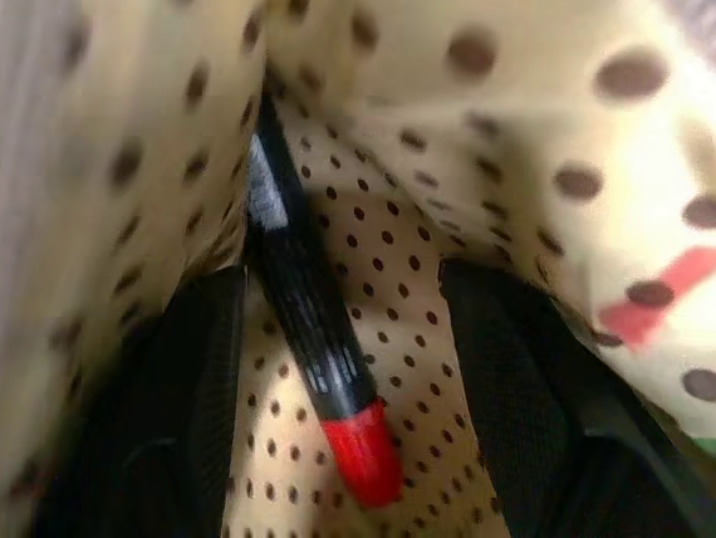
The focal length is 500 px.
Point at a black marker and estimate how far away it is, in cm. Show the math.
Pixel: (299, 313)
Opposite edges: (276, 317), (341, 293)
Size in the image = √((341 − 276)² + (317 − 293)²) = 69 px
Actual size ≈ 1.7 cm
Depth = focal length × actual size / size in the image = 500 × 1.7 / 69 = 12.3 cm
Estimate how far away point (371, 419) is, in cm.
12.4
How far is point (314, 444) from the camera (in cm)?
13.3
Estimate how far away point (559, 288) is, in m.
0.067
